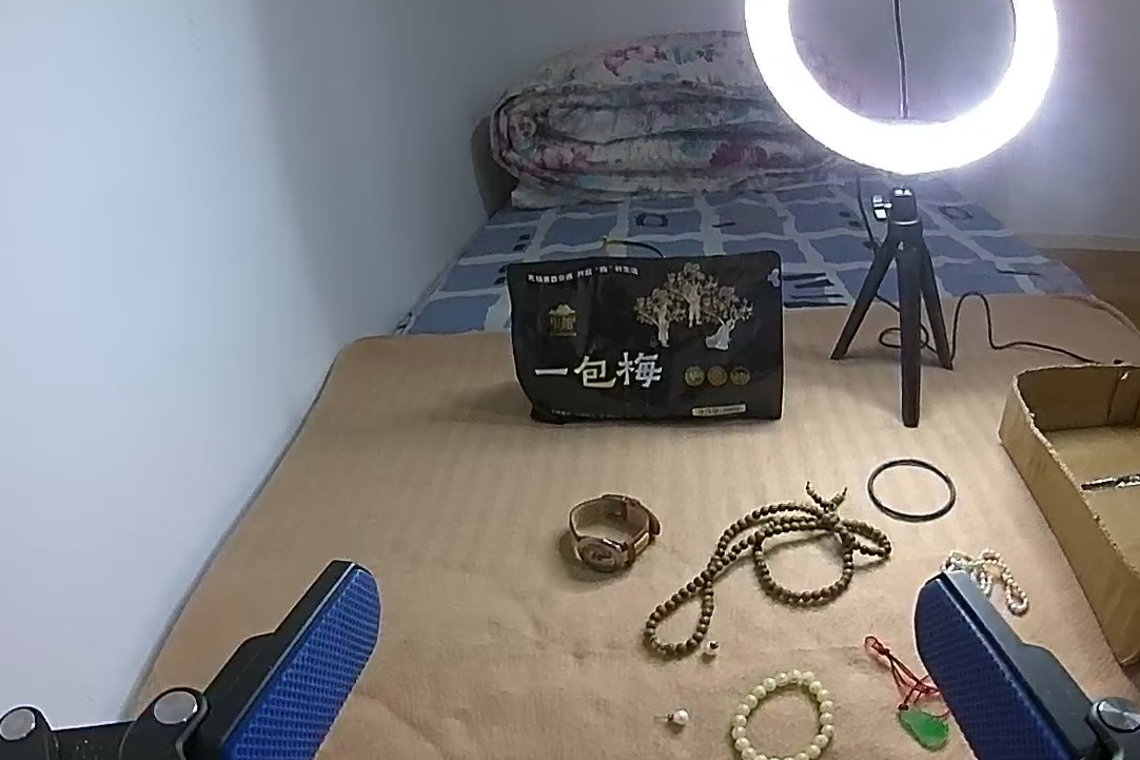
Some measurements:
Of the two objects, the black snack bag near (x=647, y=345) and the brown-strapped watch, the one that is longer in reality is the black snack bag.
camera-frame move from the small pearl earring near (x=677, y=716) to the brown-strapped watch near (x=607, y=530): 4.5 cm to the left, 7.7 cm up and 13.8 cm forward
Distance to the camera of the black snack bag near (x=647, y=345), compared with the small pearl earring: farther.
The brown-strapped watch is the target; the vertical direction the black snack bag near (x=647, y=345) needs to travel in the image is down.
